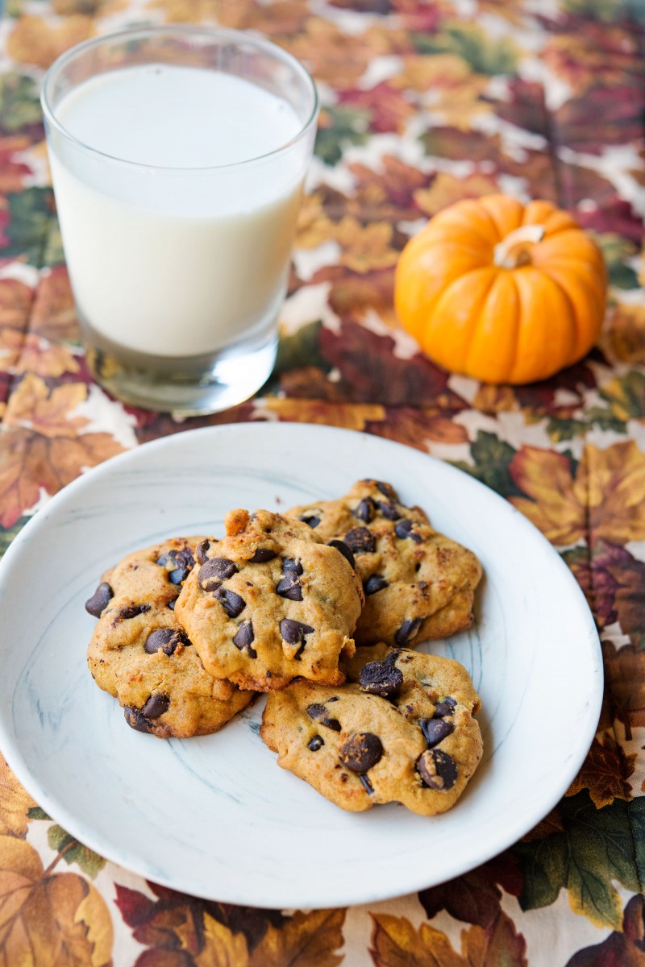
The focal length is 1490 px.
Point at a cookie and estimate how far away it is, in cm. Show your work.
Position in the image: (382, 732)
Edge pixels: (260, 734), (479, 730)
Size in the image = sqrt((479 - 260)^2 + (734 - 730)^2) = 219 px
Actual size ≈ 5.7 cm
Distance = focal length * actual size / size in the image = 1490 * 5.7 / 219 = 38.8 cm
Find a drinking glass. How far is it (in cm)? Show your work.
Position in the image: (178, 206)
Edge pixels: (178, 26), (181, 412)
Size in the image = sqrt((181 - 178)^2 + (412 - 26)^2) = 386 px
Actual size ≈ 11.9 cm
Distance = focal length * actual size / size in the image = 1490 * 11.9 / 386 = 45.9 cm
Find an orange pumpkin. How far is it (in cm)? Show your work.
Position in the image: (503, 289)
Edge pixels: (394, 280), (605, 299)
Size in the image = sqrt((605 - 394)^2 + (299 - 280)^2) = 212 px
Actual size ≈ 7.3 cm
Distance = focal length * actual size / size in the image = 1490 * 7.3 / 212 = 51.3 cm
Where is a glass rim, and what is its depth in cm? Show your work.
Position in the image: (177, 32)
Edge pixels: (42, 90), (316, 90)
Size in the image = 316 - 42 = 274 px
Actual size ≈ 8.6 cm
Distance = focal length * actual size / size in the image = 1490 * 8.6 / 274 = 46.8 cm
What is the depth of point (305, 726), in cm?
39.0
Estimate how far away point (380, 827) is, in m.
0.38
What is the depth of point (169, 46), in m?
0.48
